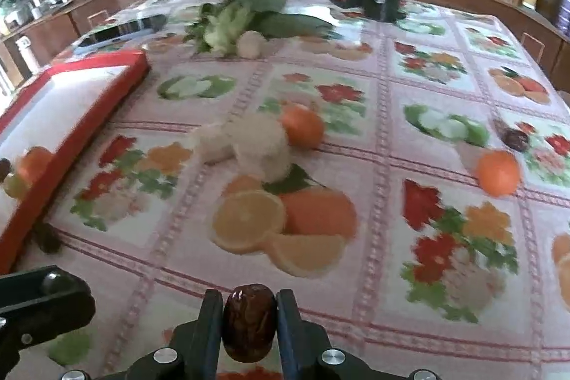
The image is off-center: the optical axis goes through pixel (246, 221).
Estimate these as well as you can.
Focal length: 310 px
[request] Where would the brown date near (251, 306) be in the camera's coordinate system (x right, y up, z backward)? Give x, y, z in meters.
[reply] (0.002, -0.032, -0.111)
